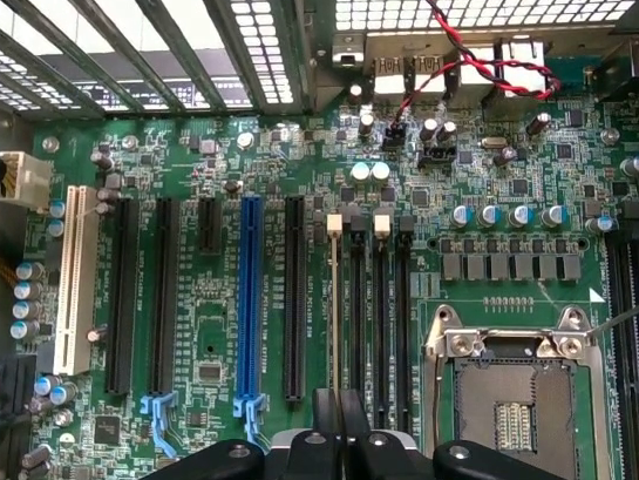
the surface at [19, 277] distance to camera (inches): 8
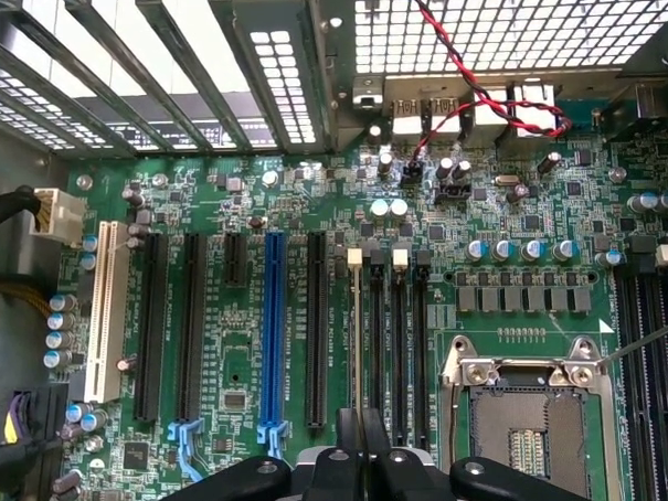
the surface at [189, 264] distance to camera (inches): 9
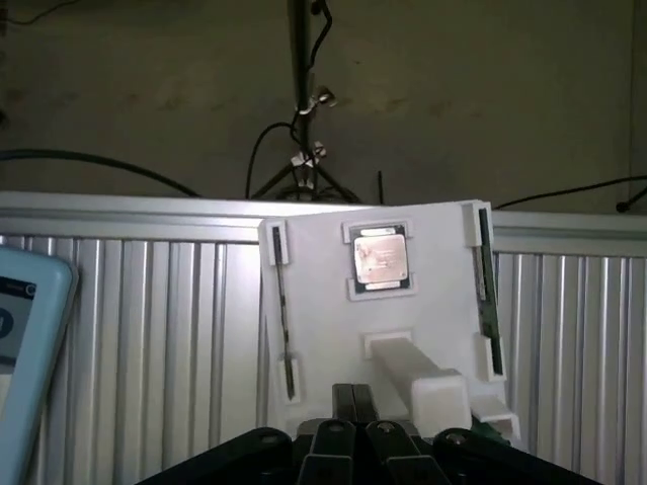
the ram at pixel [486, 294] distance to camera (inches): 13
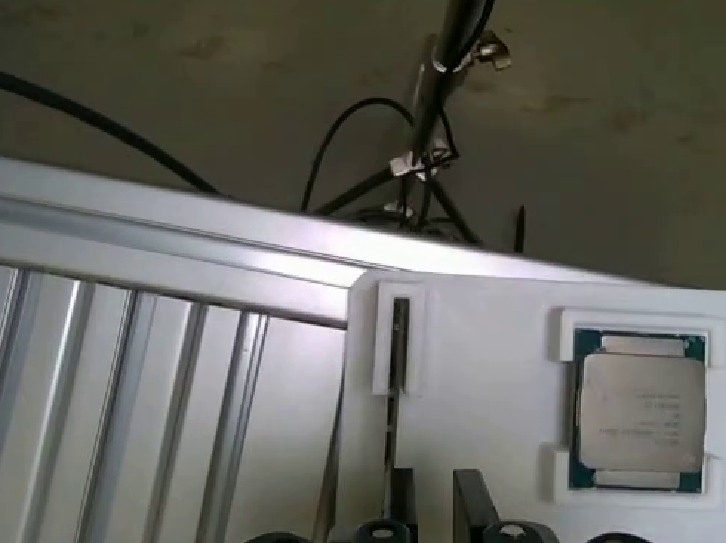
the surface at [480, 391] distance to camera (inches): 8
